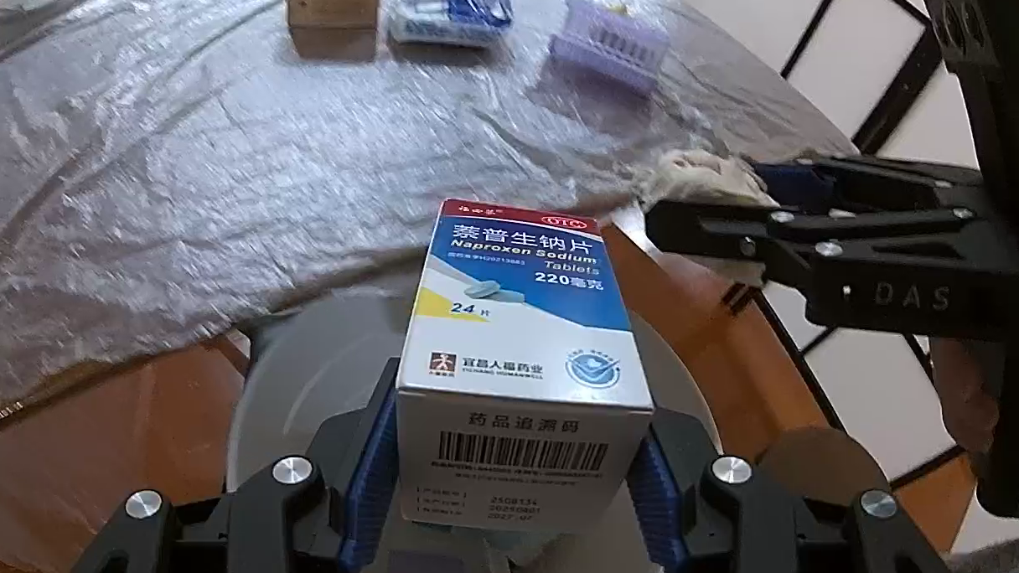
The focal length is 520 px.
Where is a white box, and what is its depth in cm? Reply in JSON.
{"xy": [524, 402], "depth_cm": 8.8}
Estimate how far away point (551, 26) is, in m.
0.321
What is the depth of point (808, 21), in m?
0.878
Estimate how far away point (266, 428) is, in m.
0.125
